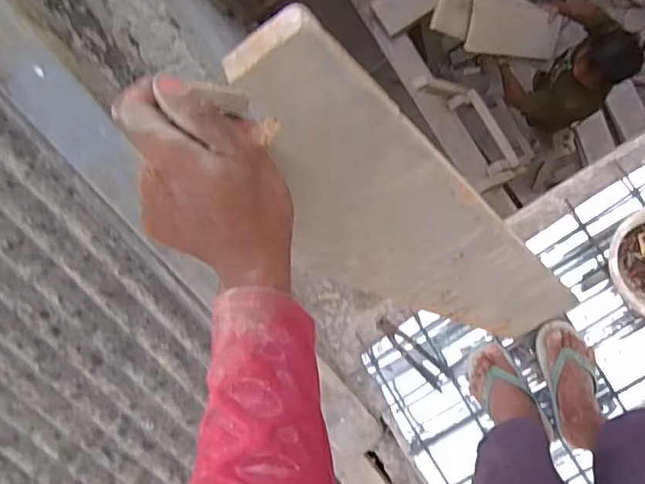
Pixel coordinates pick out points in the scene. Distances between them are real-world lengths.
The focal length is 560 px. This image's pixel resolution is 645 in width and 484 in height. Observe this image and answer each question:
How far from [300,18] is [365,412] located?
3.644ft

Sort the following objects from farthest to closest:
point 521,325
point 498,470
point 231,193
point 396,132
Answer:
point 521,325 → point 498,470 → point 396,132 → point 231,193

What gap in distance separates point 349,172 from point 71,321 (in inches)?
41.09

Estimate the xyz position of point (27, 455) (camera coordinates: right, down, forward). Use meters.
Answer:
(-0.705, 0.519, 1.436)

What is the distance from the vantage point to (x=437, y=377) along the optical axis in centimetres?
127.5

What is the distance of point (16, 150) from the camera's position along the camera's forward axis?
1.161m

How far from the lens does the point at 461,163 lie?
2.366 m

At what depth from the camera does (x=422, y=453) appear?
1.264 m

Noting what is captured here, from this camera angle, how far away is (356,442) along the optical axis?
129.8 centimetres

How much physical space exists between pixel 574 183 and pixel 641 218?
0.771 ft

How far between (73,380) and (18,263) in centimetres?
29.0

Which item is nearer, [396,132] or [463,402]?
[396,132]

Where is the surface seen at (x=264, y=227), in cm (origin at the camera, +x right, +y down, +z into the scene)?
(-3.5, -0.9, 36.2)

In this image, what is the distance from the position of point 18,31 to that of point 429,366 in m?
1.004

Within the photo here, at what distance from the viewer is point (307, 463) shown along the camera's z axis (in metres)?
0.337

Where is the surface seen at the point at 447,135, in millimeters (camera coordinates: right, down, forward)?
(518, -437, 2309)

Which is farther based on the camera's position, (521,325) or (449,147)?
(449,147)

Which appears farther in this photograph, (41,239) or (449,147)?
(449,147)

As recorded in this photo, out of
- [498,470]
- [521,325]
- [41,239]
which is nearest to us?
[498,470]

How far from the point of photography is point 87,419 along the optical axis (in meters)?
1.386

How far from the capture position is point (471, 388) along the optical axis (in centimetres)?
122.4

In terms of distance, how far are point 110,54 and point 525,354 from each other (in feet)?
3.645

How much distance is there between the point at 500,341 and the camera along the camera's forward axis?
1242mm
